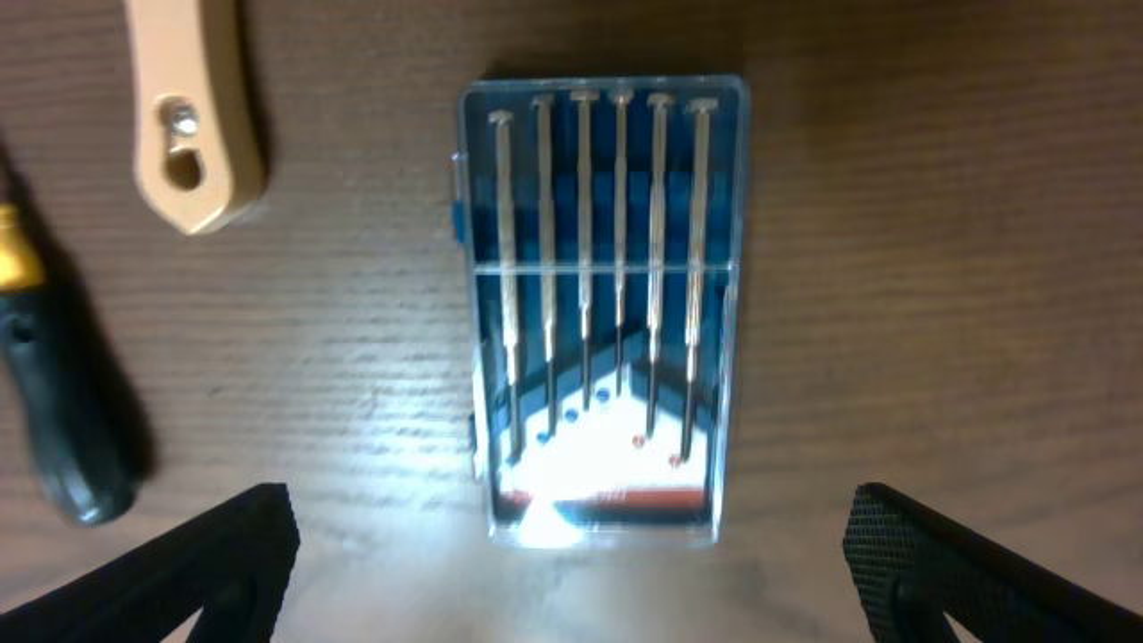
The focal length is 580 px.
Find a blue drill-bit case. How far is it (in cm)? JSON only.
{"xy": [597, 488], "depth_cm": 18.2}
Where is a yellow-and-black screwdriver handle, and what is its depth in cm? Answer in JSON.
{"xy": [77, 449], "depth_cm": 16.7}
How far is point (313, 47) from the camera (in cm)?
14.8
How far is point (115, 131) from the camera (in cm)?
15.8
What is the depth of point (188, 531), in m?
0.08
